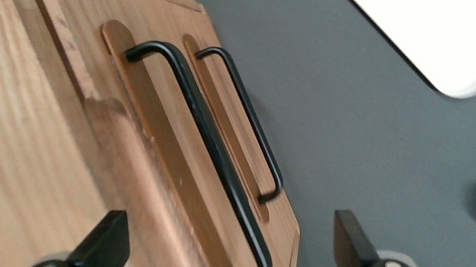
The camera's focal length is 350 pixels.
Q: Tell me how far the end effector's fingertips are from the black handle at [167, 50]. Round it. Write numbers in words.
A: ten centimetres
